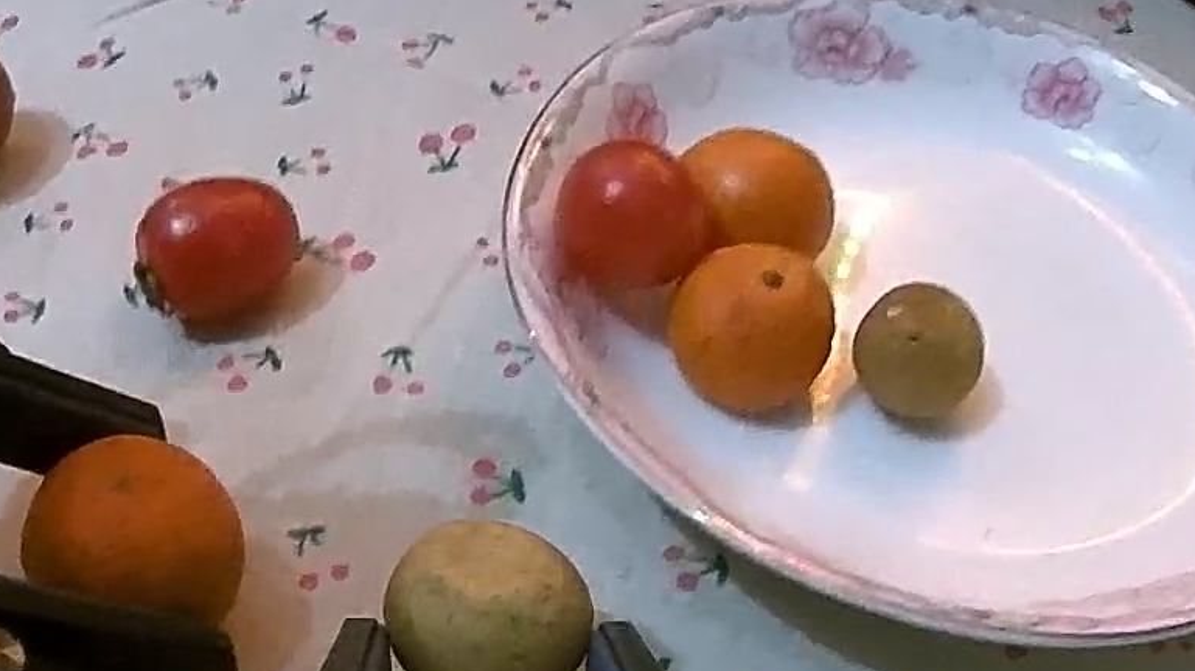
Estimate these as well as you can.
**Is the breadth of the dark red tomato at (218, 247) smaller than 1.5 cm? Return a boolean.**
False

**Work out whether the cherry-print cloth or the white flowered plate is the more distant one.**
The cherry-print cloth

